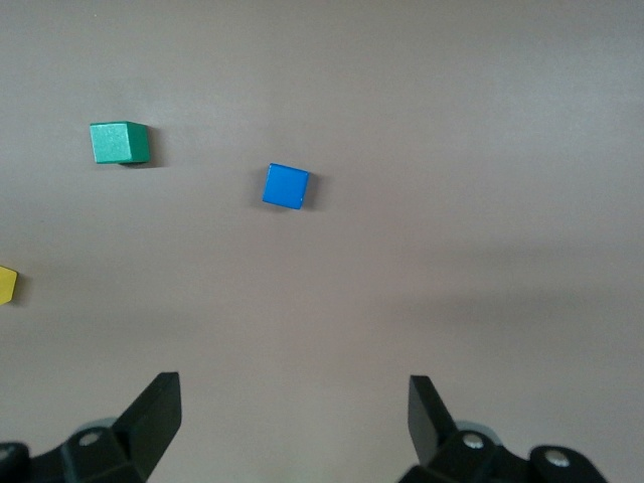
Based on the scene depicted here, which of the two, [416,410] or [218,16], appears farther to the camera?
[218,16]

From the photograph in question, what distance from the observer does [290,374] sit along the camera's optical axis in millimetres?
587

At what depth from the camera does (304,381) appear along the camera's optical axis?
23.16 inches

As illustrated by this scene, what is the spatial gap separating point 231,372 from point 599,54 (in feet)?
2.184

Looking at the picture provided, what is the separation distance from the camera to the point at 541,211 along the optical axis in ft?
1.746

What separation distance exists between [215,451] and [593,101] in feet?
2.445

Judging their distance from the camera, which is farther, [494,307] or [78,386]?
[78,386]

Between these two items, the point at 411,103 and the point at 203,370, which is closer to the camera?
the point at 411,103

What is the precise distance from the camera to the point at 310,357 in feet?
1.906

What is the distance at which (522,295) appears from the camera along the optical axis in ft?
1.817

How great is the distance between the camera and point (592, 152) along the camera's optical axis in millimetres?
516

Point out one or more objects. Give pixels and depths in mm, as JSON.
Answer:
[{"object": "green cube", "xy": [119, 141], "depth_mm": 486}, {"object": "blue block", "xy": [286, 186], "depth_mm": 465}, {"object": "yellow cube", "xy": [7, 284], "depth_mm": 556}]

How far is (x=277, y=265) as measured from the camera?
55.6cm

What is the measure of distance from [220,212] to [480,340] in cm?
41.8

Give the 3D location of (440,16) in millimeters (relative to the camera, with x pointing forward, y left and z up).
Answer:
(492, -147, 289)

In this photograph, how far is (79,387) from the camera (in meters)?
0.601

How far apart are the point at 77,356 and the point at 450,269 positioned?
1.883 ft

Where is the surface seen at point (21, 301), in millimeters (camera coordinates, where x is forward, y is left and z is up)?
(578, 454, -87)
